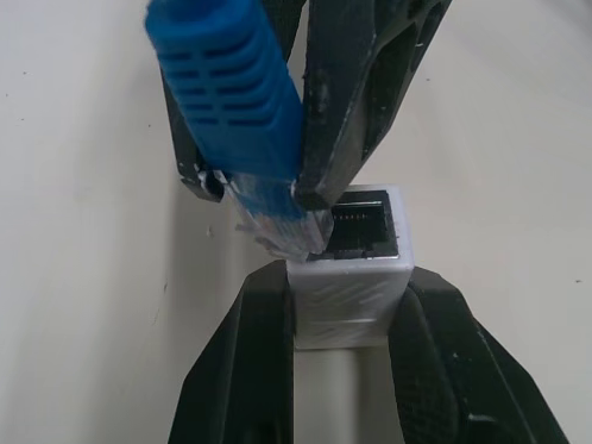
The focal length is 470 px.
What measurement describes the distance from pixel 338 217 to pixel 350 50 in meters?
0.032

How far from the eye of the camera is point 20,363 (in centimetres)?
9.9

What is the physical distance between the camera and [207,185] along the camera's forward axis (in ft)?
0.207

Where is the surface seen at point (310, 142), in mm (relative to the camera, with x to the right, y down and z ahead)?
(2, -10, 59)

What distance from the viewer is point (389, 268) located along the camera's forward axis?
0.254ft

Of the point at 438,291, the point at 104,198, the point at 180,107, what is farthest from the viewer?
the point at 104,198

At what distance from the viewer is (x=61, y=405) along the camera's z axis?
95mm

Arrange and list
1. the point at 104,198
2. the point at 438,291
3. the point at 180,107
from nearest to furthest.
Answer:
the point at 180,107 < the point at 438,291 < the point at 104,198

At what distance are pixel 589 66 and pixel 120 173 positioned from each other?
15.6 centimetres

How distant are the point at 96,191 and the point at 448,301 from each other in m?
0.092

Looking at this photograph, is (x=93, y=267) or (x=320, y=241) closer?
(x=320, y=241)

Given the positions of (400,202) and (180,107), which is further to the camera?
(400,202)

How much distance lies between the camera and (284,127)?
57mm

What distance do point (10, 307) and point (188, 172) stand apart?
7.1 cm

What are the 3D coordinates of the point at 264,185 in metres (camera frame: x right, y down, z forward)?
(-0.004, -0.005, 0.062)

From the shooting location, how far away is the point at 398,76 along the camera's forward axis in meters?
0.069

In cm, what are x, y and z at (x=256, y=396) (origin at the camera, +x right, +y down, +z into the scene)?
(-0.5, 2.3, 6.2)

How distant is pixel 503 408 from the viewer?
6.0 cm

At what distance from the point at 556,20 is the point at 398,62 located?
0.467 feet

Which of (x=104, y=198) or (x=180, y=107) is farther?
(x=104, y=198)

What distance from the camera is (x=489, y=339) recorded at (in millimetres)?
70

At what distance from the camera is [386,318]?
89 mm
